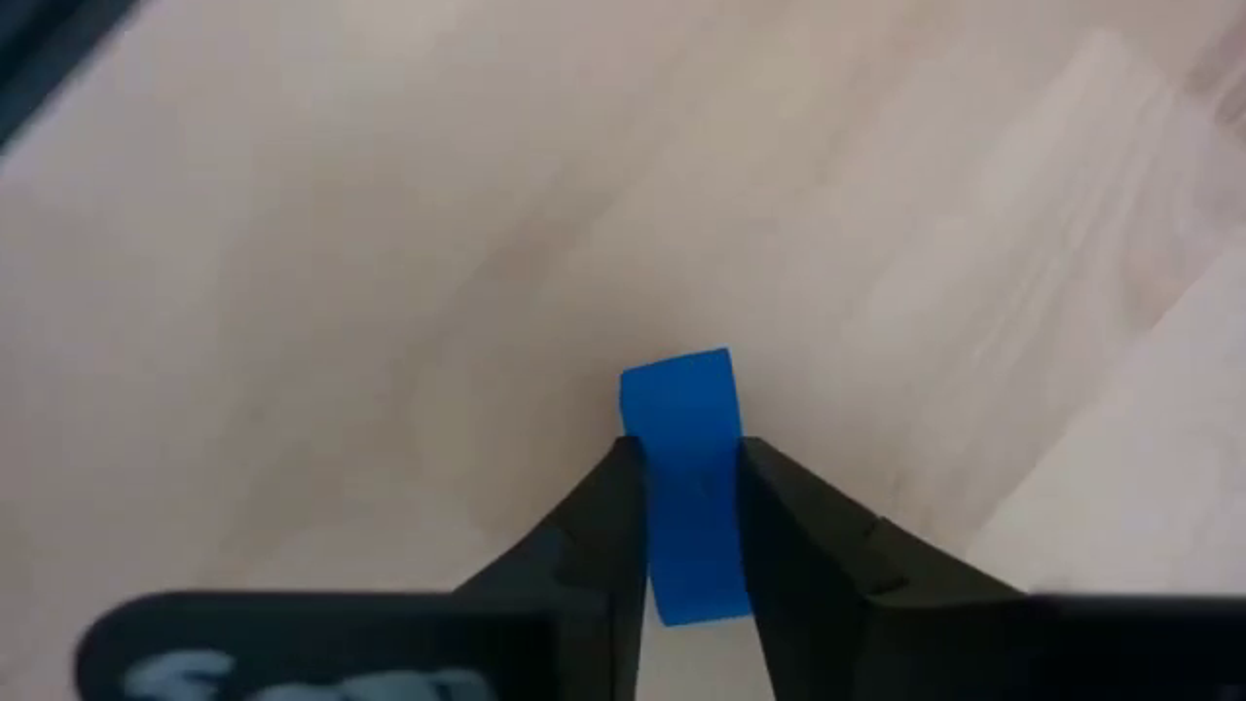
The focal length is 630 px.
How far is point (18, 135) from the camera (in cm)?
11.6
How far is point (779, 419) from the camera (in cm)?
11.7
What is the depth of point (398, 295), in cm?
11.7
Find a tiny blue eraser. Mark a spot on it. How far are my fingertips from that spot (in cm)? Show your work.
Where the fingertips would meet: pixel (686, 461), depth ≈ 10.9 cm
Tiny blue eraser: pixel (682, 468), depth ≈ 10.5 cm
Ahead = object depth - fingertip depth = 10.5 - 10.9 = -0.4 cm
Right of the fingertips ≈ -0.1 cm
Down from the fingertips ≈ 0.1 cm
Straight-line distance = √(ahead² + right² + down²) = √((-0.4)² + (-0.1)² + 0.1²) = 0.4 cm
